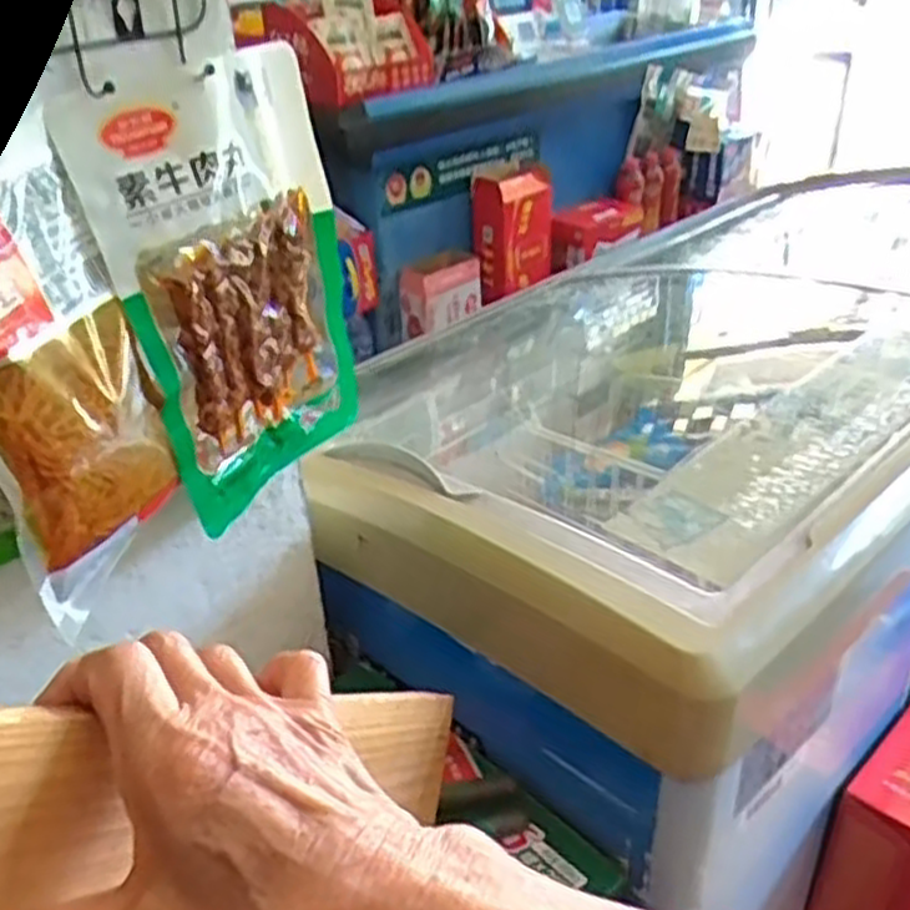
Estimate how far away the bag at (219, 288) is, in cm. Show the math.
Edges: (60, 96), (226, 529)
Real size ~ 28.5 cm
Apparent size = sqrt((226 - 60)**2 + (529 - 96)**2) = 464 px
Focal length ~ 930 px
Distance = focal length * real size / apparent size = 930 * 28.5 / 464 = 57.1 cm
